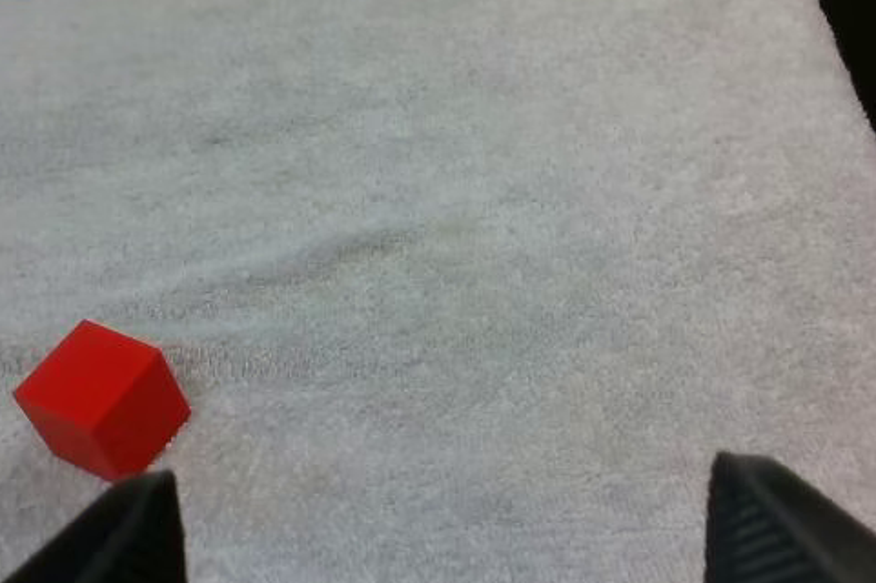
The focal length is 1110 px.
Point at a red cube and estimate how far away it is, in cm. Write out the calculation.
Position in the image: (104, 399)
Edge pixels: (55, 349), (158, 452)
Apparent span = sqrt((158 - 55)**2 + (452 - 349)**2) = 146 px
Actual span ~ 5.1 cm
Depth = focal length * actual span / apparent span = 1110 * 5.1 / 146 = 38.8 cm
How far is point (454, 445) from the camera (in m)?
0.384
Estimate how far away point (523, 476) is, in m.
0.371
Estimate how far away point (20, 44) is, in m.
0.606
